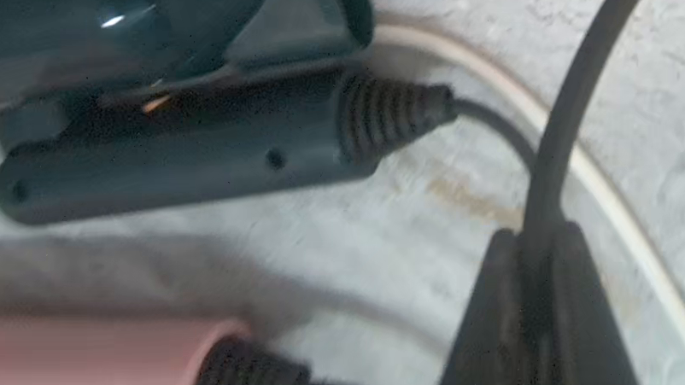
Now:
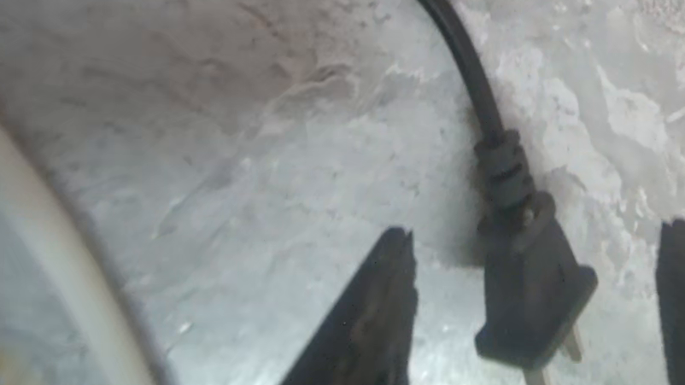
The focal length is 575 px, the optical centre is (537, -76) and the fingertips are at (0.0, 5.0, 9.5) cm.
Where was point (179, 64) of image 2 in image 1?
[641, 94]
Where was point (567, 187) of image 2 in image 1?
out of view
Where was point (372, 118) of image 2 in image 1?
out of view
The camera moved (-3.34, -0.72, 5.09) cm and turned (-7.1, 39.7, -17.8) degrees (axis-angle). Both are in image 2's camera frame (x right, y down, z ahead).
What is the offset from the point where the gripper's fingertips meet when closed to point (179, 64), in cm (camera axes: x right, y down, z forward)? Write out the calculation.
In image 1: (641, 94)
Lens distortion: small, but non-square pixels can throw off triangulation
Estimated depth ≈ 10.1 cm
Right of the camera ≈ -6.3 cm
Down from the camera ≈ 2.3 cm
Offset = (right, down, depth) − fingertips = (-6.3, 2.3, 10.1) − (0.0, 5.0, 9.5) = (-6.3, -2.7, 0.6) cm
Between the fingers? no
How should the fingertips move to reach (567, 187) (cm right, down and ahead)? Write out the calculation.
In image 1: out of view, so can't triangulate
Estimated depth ≈ 14.3 cm
Right of the camera ≈ 0.8 cm
Down from the camera ≈ 6.1 cm
Offset = (right, down, depth) − fingertips = (0.8, 6.1, 14.3) − (0.0, 5.0, 9.5) = (0.8, 1.1, 4.8) cm
Between the fingers? no
